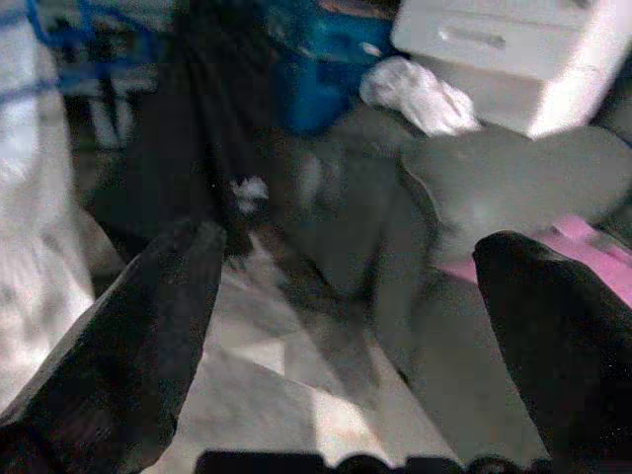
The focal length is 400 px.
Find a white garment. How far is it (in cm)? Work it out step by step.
Location: (398, 84)
Edge pixels: (369, 72), (479, 128)
Apparent span = √((479 - 369)² + (128 - 72)²) = 123 px
Actual span ≈ 25.9 cm
Distance from the camera = focal length × actual span / apparent span = 400 × 25.9 / 123 = 84.2 cm
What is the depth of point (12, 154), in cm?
53.8
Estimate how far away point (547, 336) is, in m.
0.075
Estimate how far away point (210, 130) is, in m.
0.491
